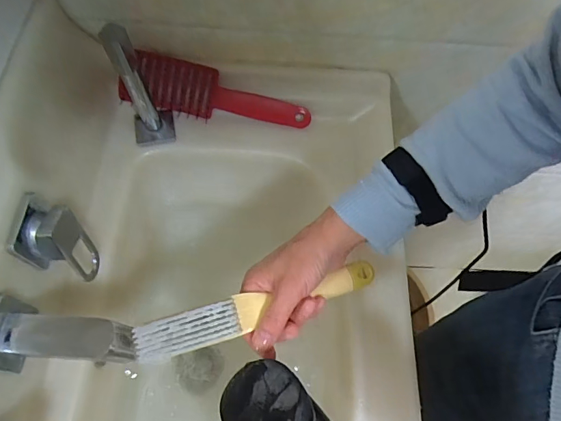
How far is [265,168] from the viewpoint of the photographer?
22.81 inches

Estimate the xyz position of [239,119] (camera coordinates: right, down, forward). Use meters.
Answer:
(-0.057, -0.125, 0.574)

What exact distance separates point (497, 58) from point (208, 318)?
1.678 feet

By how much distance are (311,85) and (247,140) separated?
0.391ft

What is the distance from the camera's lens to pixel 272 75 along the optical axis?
57.0 cm

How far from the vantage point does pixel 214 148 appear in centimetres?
57.6

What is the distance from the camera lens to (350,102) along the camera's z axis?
1.948 feet

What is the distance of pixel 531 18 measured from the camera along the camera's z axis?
1.678 ft

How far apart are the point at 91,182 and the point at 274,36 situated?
1.003 ft

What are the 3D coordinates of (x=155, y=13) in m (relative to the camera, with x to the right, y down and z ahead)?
(-0.150, -0.237, 0.501)

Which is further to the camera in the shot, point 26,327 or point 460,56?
point 460,56

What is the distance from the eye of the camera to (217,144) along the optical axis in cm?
57.5

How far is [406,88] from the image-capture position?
619 millimetres

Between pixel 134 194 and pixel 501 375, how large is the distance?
493 mm

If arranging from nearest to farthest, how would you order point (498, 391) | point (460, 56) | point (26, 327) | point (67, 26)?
point (26, 327)
point (498, 391)
point (67, 26)
point (460, 56)

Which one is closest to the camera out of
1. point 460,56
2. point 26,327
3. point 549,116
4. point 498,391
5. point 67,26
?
point 549,116

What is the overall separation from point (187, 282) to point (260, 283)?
220mm

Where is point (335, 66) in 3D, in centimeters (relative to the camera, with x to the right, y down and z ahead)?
(7.5, -19.6, 56.9)

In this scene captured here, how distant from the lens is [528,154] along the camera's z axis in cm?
33.2

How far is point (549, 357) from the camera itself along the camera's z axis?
33.0 cm

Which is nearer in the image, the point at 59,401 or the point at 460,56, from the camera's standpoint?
the point at 59,401

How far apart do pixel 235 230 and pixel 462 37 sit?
1.304 feet

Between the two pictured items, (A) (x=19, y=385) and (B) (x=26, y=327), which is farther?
(A) (x=19, y=385)
